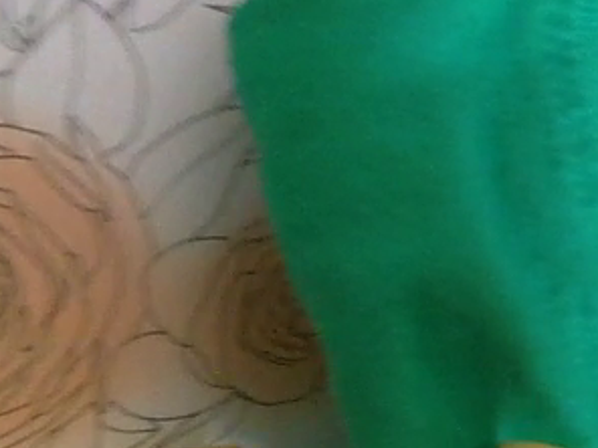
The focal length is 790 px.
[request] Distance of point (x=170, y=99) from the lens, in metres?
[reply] Roughly 0.097 m from the viewpoint.
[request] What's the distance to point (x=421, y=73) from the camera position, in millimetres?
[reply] Close to 94 mm.
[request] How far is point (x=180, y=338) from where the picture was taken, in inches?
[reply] Roughly 4.0 in.
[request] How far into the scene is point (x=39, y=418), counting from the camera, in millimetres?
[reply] 94 mm.
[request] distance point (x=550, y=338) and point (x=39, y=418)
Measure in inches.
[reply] Approximately 2.5 in.
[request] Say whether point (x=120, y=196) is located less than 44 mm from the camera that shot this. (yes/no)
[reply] no
